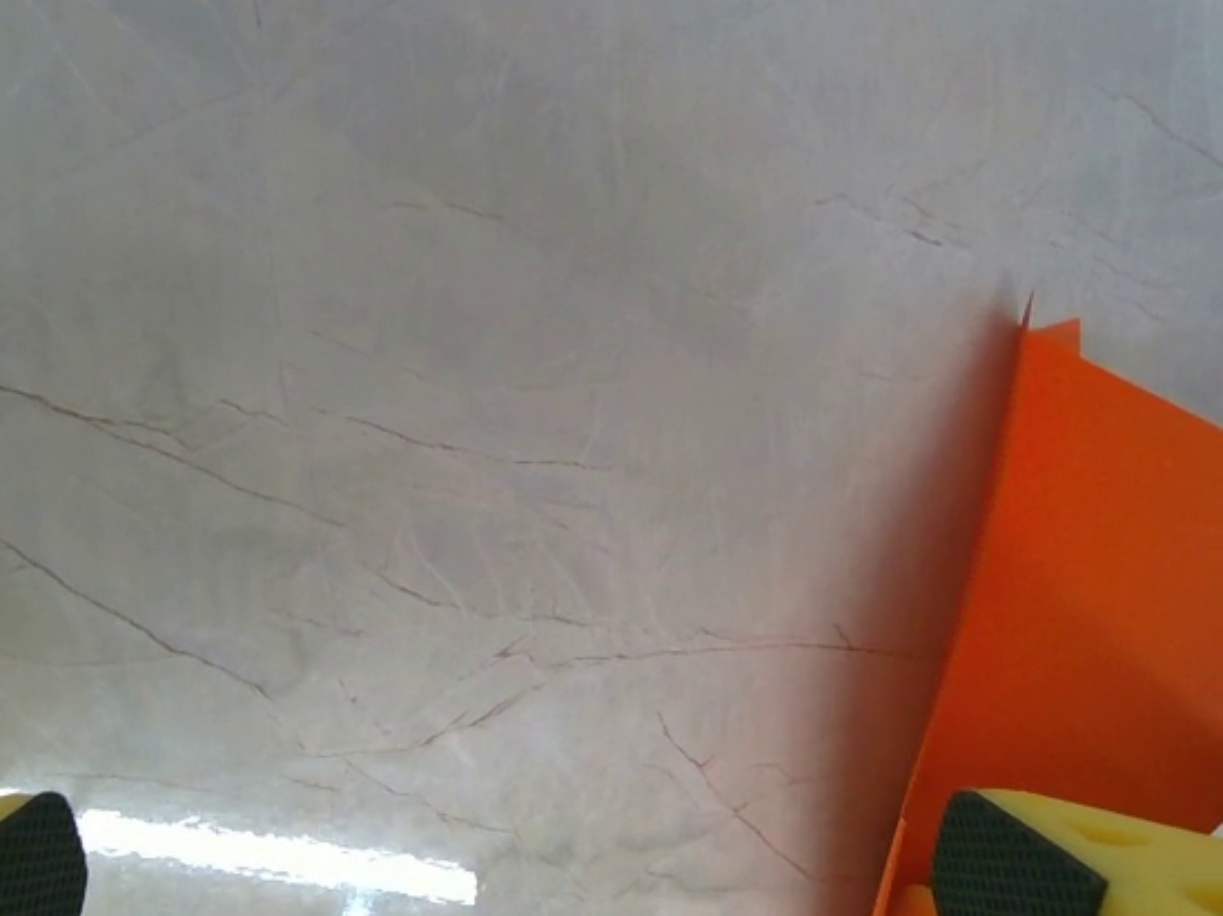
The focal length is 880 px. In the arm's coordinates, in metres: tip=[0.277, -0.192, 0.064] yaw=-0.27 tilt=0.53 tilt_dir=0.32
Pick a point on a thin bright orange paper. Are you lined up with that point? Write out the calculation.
Thin bright orange paper: pixel (1081, 689)
Spot straight below the gripper: (366, 691)
Error right in the image ≈ 0.147 m
Error up in the image ≈ -0.018 m
Image right, in the arm's axes = (cos(yaw), sin(yaw)) = (cos(-0.27), sin(-0.27)) = (0.964, -0.267)
Image up, in the arm's axes = (-sin(yaw), cos(yaw)) = (0.267, 0.964)
Move = error right × image right + error up × image up = 0.147 × (0.964, -0.267) + (-0.018) × (0.267, 0.964) = (0.137, -0.057) m
Target = tip + move = (0.277, -0.192) + (0.137, -0.057) = (0.414, -0.249) m
Length of the move = √(0.137² + (-0.057)²) = 0.148 m
Lined up (within 0.02 m)? 0.148 ≥ 0.02, so no
